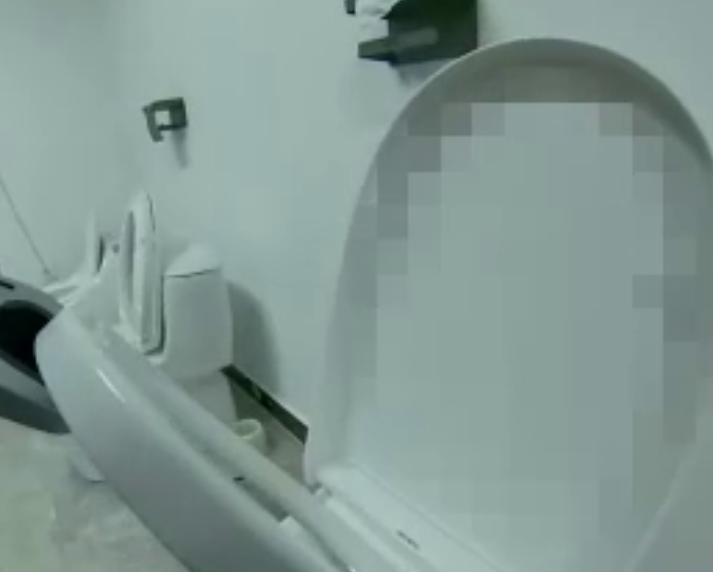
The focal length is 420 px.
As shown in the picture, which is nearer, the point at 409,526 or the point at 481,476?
the point at 481,476

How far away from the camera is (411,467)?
0.479 m

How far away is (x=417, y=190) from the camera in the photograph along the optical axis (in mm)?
455

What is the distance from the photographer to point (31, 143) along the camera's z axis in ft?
6.463

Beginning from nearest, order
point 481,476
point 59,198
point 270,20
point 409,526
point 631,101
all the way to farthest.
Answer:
1. point 631,101
2. point 481,476
3. point 409,526
4. point 270,20
5. point 59,198

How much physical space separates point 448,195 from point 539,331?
16.0 centimetres

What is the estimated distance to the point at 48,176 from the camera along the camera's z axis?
2.062 meters

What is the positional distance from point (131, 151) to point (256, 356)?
1.448 meters

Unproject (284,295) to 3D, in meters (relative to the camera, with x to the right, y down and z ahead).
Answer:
(-0.204, 0.025, 1.189)

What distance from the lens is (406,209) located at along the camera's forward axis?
1.530 feet

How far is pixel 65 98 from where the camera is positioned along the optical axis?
80.49 inches

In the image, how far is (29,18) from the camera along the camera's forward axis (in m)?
1.812

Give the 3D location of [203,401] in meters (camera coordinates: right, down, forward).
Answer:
(-0.493, 0.367, 1.262)

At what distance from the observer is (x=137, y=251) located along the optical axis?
1069mm

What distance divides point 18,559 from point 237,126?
1.415 metres

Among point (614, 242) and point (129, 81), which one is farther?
point (129, 81)

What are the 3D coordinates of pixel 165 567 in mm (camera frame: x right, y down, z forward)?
(-477, 712, 841)

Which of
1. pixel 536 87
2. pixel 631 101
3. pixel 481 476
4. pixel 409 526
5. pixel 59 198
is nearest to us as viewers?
pixel 631 101

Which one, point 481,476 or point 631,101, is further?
point 481,476

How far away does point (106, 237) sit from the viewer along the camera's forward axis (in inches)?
67.65

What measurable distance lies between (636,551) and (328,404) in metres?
0.385

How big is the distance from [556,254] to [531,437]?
16.9 cm

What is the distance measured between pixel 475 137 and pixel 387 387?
0.960ft
